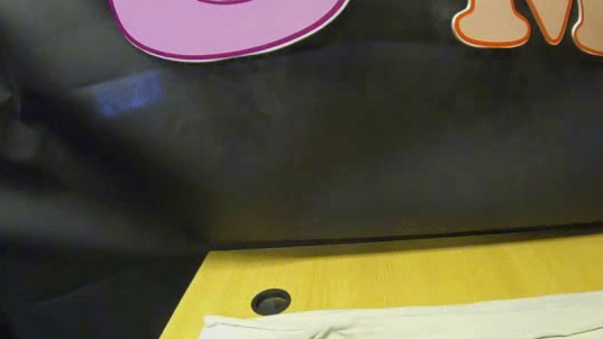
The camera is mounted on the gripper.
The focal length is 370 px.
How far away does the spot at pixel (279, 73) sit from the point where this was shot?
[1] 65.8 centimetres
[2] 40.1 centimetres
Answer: [2] 40.1 centimetres
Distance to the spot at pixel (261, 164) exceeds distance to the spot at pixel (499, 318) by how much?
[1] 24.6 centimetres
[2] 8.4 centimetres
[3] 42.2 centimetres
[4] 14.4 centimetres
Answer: [4] 14.4 centimetres
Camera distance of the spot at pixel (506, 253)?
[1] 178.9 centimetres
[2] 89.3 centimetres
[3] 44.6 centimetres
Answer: [3] 44.6 centimetres
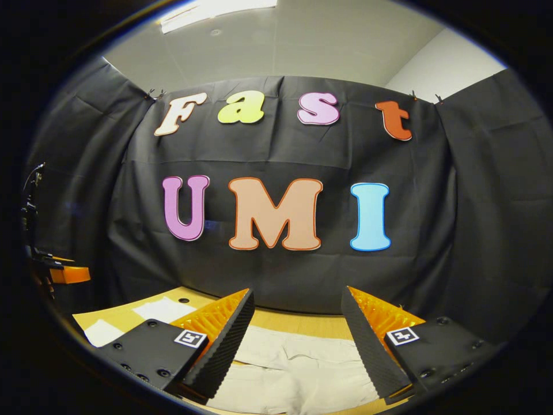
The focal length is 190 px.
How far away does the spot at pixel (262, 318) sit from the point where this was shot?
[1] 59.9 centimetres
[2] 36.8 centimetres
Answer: [1] 59.9 centimetres
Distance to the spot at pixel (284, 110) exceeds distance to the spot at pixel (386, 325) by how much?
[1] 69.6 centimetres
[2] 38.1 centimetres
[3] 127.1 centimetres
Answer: [1] 69.6 centimetres
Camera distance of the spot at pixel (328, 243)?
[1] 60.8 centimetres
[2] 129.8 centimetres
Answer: [1] 60.8 centimetres
